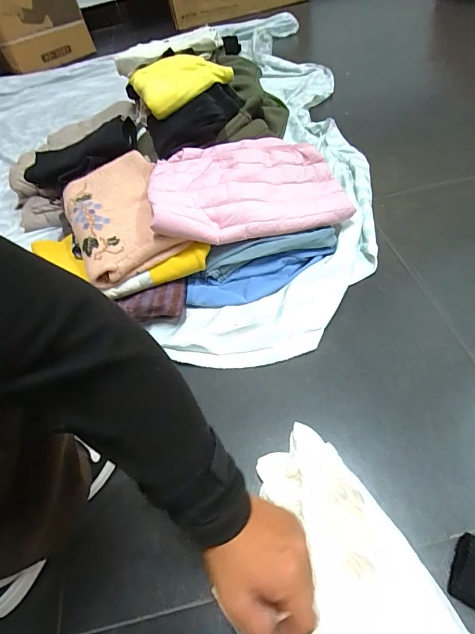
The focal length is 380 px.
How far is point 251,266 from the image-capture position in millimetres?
704

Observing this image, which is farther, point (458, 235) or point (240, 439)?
point (458, 235)

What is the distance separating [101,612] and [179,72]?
0.99m

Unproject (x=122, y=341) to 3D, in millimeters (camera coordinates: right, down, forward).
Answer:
(-77, 16, 259)

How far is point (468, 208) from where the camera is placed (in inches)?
31.65

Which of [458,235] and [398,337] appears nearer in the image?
[398,337]

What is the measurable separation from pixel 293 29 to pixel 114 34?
1.02 m

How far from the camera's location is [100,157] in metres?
0.85

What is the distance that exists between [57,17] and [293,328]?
6.200ft

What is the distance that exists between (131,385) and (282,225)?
1.610 feet

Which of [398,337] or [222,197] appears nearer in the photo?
[398,337]

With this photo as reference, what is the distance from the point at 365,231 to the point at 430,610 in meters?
0.57

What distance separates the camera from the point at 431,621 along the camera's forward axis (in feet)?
1.28

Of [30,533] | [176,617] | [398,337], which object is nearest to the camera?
[30,533]

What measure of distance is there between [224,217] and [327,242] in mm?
197

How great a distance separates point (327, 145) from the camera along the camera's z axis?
980 millimetres

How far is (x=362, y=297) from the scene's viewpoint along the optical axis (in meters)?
0.67

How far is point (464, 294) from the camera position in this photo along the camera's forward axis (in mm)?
663

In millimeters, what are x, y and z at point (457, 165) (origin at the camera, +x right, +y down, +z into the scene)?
(612, -422, 1042)

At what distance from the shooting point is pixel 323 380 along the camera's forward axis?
0.59m

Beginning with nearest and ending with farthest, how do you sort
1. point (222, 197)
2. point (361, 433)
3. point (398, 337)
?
point (361, 433)
point (398, 337)
point (222, 197)

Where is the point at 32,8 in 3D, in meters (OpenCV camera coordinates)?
(-0.883, -1.333, 1.561)

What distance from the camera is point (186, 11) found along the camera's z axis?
1.89 m
